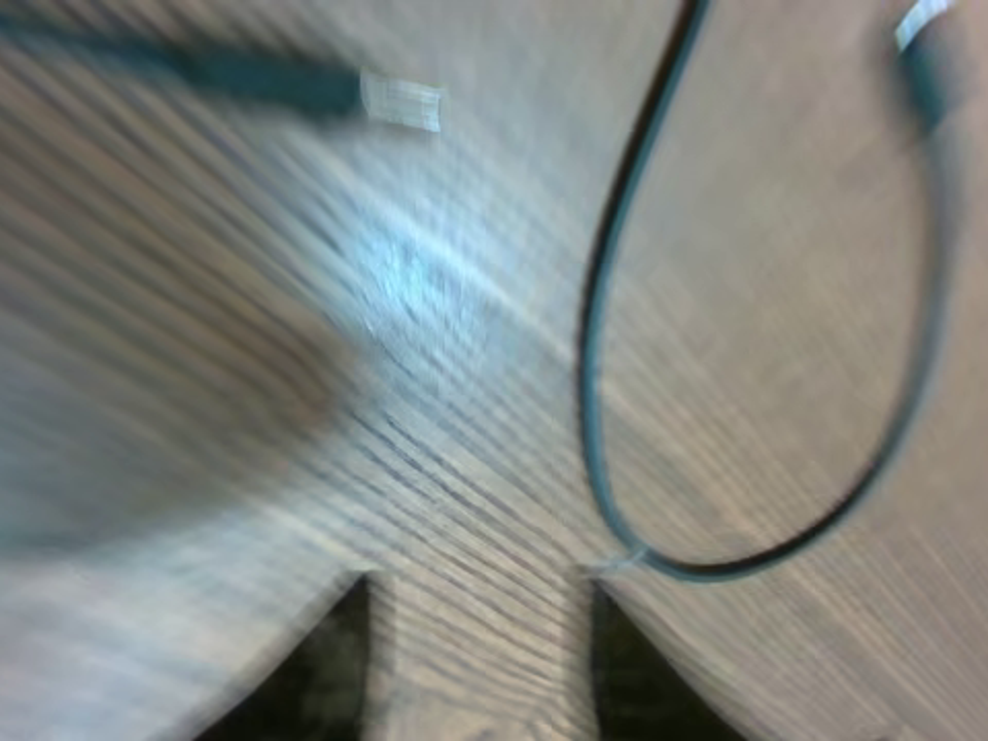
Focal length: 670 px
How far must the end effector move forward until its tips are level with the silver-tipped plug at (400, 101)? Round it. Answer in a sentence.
Along the tool axis, the silver-tipped plug at (400, 101) sits beyond the tool tip by 6 cm.

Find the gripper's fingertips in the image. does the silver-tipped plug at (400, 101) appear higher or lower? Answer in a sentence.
The silver-tipped plug at (400, 101) is higher in the image.

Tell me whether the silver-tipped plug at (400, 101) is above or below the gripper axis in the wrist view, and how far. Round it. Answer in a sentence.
The tool-frame vertical offset from the gripper line to the silver-tipped plug at (400, 101) comes out to 6 cm up.

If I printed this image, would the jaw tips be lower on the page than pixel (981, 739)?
No.

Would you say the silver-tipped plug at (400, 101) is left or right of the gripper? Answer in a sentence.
To center on the silver-tipped plug at (400, 101), the arm must translate left.

